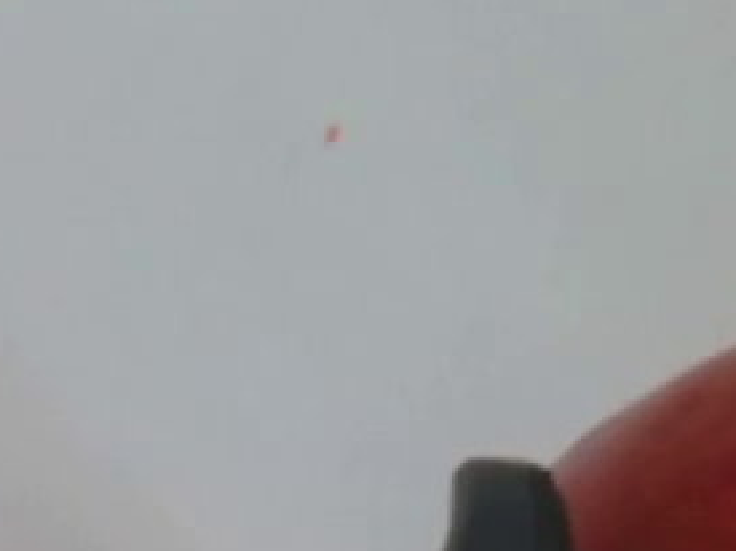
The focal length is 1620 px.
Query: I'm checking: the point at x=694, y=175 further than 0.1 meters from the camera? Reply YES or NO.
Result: YES.
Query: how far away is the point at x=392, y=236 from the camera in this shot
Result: The point at x=392, y=236 lies at roughly 26.3 centimeters from the camera.
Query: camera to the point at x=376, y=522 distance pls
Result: The depth of the point at x=376, y=522 is 24.5 centimeters.
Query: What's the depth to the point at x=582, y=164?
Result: The distance from the camera to the point at x=582, y=164 is 27.3 centimeters.
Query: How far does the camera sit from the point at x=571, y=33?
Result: The camera is separated from the point at x=571, y=33 by 28.1 centimeters.
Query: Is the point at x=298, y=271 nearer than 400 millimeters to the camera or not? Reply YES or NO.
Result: YES.
